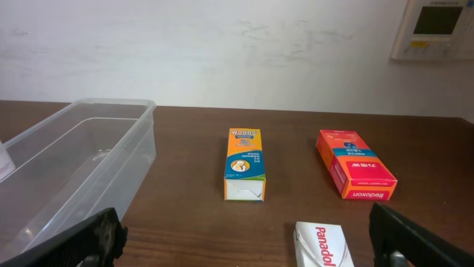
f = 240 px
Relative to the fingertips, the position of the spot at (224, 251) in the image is lower.
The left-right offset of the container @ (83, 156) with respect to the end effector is 26 cm left.
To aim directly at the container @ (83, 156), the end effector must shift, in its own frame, down.
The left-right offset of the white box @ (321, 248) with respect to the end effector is 9 cm right.
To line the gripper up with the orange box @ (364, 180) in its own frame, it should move 18 cm right and 12 cm down.
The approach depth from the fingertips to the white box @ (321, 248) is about 10 cm.
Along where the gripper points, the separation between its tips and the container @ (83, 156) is 28 cm.
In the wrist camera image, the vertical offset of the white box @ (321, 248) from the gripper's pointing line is 14 cm down.
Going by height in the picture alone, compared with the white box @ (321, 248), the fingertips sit higher.
